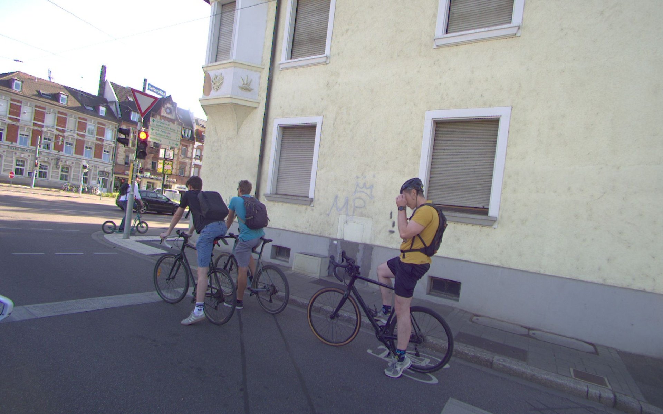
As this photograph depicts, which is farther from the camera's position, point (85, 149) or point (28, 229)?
point (85, 149)

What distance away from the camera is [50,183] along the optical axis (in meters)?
47.7

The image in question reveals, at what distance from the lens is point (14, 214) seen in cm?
1241

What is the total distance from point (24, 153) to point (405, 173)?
188 feet

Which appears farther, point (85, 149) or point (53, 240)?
point (85, 149)

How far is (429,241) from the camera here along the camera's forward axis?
3.47 meters

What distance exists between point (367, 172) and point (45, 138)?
188 feet

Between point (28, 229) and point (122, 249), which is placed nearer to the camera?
point (122, 249)

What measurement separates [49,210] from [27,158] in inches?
1648

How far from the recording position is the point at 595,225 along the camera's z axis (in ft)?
17.6

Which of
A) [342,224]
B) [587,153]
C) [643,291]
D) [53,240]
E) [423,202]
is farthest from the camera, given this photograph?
[53,240]

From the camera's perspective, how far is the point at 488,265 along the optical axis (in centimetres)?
610

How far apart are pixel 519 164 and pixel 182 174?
68.1m

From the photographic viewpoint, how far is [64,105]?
4841 centimetres

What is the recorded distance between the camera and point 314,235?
26.4 feet

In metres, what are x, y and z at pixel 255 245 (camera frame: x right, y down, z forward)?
(-1.14, 0.41, 5.00)

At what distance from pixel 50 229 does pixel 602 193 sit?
533 inches

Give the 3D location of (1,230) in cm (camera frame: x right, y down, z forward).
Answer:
(-858, 36, 881)

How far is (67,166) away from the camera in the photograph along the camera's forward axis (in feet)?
162

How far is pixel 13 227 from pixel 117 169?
52.8 meters

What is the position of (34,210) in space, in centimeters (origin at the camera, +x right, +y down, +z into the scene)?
(-1260, -21, 1439)

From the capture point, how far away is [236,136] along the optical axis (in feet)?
31.7

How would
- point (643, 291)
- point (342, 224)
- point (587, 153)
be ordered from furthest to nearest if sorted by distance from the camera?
point (342, 224) > point (587, 153) > point (643, 291)
